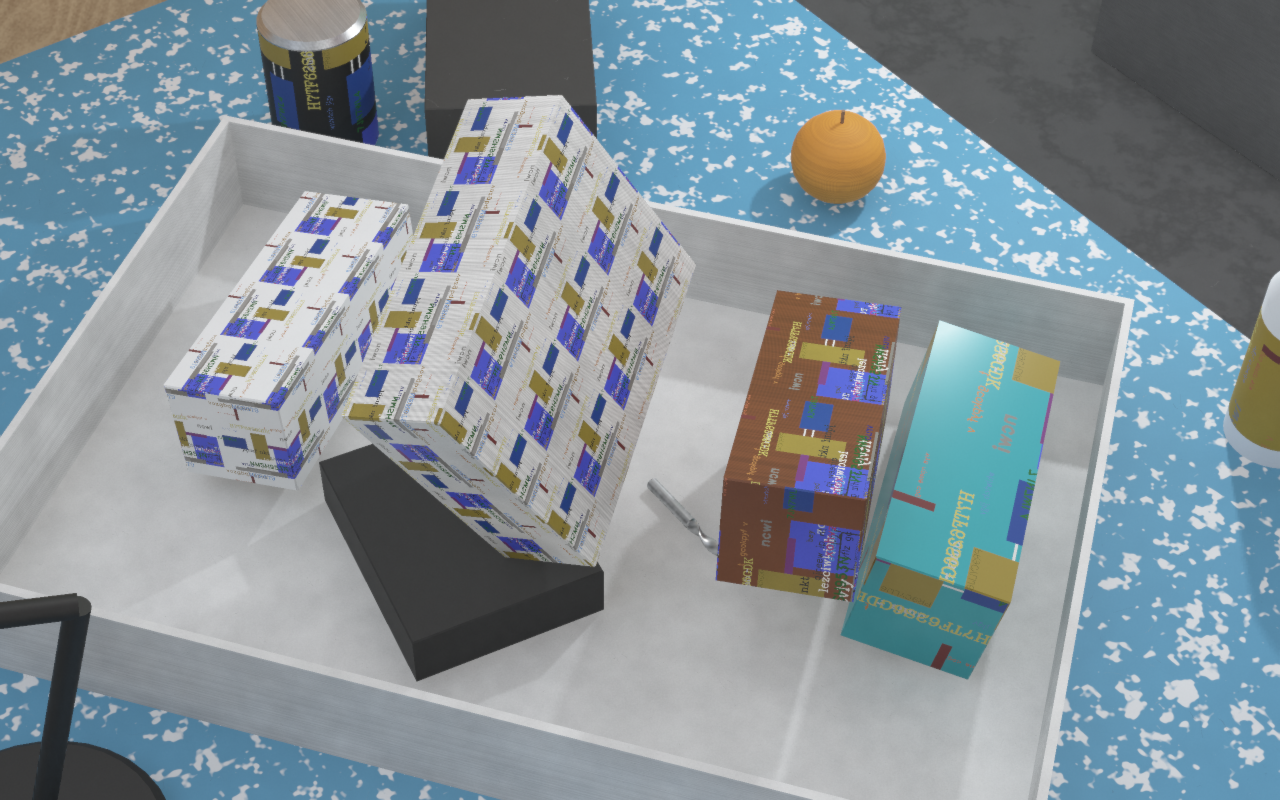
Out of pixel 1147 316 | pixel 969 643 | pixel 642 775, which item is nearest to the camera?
pixel 642 775

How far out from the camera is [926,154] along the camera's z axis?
141.6 centimetres

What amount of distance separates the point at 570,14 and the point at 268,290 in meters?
0.33

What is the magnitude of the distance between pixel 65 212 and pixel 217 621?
38.3 centimetres

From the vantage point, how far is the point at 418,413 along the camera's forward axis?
0.96 metres

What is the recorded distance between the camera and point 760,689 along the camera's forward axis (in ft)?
3.59

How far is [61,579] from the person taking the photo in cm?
113.9

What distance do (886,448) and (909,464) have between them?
0.12 meters

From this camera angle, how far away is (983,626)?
3.485 feet

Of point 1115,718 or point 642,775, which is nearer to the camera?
point 642,775

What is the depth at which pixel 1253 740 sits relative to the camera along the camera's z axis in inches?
42.46

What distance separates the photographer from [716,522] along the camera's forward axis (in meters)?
1.18

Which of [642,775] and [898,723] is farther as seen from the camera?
[898,723]

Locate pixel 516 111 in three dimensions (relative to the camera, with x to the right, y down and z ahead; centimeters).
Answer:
(-6.5, -15.1, 104.0)

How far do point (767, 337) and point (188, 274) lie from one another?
1.352 feet

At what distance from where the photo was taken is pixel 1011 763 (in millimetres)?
1063

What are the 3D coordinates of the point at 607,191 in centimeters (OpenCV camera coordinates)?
(-1.8, -11.2, 107.0)
